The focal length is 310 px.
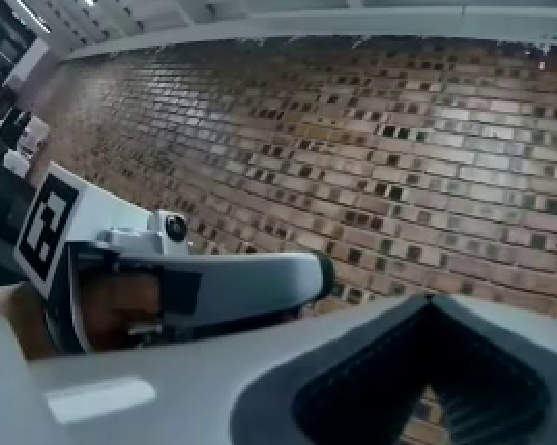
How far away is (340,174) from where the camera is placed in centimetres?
113.5

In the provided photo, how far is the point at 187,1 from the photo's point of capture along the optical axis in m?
2.426

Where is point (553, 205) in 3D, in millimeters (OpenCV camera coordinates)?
(760, -7, 659)

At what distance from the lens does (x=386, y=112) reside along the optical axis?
3.646 feet

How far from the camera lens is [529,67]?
799mm

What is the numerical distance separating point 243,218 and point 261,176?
182mm

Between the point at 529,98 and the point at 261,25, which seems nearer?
the point at 529,98

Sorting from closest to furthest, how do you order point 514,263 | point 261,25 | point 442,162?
point 514,263 < point 442,162 < point 261,25

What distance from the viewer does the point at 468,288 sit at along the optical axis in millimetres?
766

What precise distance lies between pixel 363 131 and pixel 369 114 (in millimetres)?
79

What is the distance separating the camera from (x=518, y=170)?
0.750 metres

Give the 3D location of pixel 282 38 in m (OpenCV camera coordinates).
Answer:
(-0.049, -1.051, 1.710)

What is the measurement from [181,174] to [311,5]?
4.135 feet

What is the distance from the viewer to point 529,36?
0.828 meters

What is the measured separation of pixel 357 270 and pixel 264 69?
1.238m

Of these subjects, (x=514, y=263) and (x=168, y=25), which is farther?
(x=168, y=25)

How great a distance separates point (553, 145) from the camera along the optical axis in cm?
69.1

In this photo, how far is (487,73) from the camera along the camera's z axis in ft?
2.957

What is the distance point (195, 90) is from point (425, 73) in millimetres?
1443

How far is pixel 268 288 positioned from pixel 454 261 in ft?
2.710

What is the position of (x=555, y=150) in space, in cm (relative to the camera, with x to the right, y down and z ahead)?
(83.3, -19.3, 68.3)

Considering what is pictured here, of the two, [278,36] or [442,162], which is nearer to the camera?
[442,162]

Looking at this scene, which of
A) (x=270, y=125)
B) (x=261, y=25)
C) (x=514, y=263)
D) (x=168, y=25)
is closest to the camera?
(x=514, y=263)
